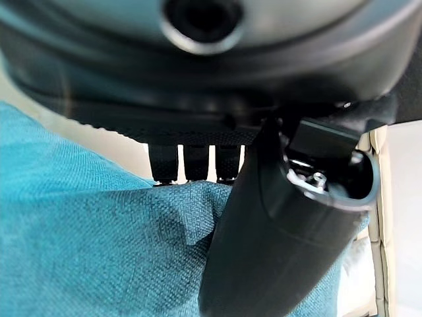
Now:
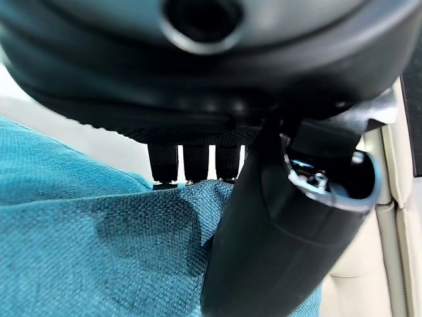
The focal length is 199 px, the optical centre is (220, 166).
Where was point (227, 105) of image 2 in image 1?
on the gripper
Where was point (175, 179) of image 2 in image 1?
on the gripper
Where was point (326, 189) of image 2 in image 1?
on the gripper
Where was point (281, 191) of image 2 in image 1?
on the gripper
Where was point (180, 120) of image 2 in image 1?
on the gripper
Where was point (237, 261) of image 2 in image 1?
on the gripper
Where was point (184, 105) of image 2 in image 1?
on the gripper
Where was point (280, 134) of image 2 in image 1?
on the gripper
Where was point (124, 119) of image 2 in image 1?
on the gripper
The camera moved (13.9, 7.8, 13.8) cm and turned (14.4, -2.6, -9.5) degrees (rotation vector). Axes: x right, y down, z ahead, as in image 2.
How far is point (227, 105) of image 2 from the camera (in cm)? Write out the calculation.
Same point in image 1: it moves with the camera, so can't triangulate
Depth by eye: about 6.4 cm
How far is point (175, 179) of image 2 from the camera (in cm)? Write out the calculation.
Same point in image 1: it moves with the camera, so can't triangulate
Depth by eye: about 11.3 cm
